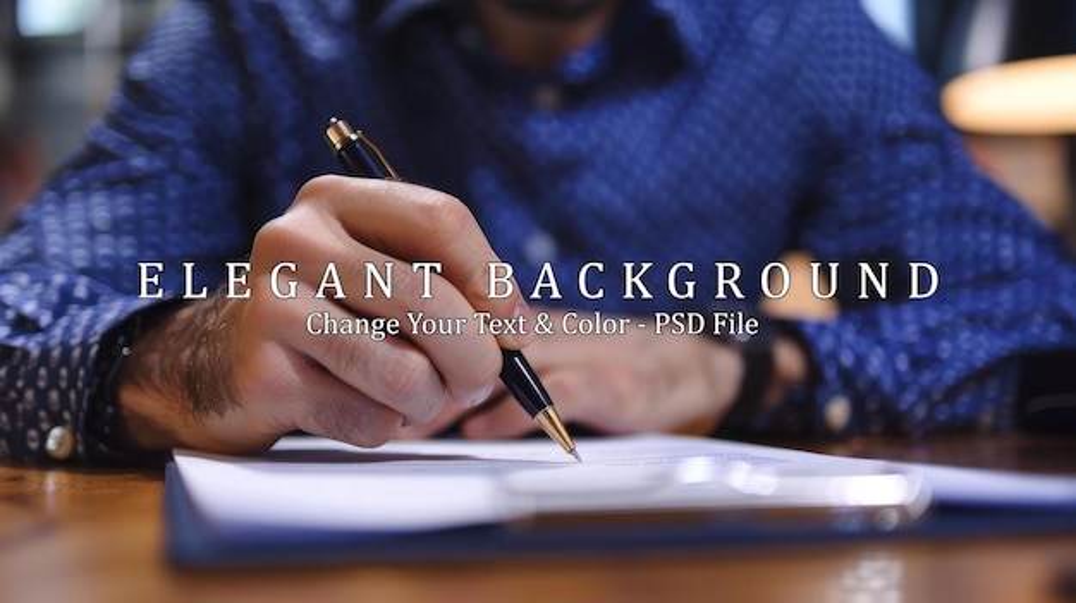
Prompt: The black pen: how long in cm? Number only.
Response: 13.0

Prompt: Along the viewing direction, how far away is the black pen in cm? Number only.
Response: 50.8

